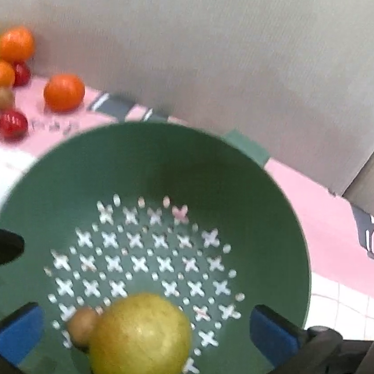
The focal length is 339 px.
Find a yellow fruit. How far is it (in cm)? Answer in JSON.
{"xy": [141, 343], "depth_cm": 18.5}
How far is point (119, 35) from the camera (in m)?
0.312
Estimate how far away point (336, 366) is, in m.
0.076
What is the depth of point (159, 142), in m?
0.232
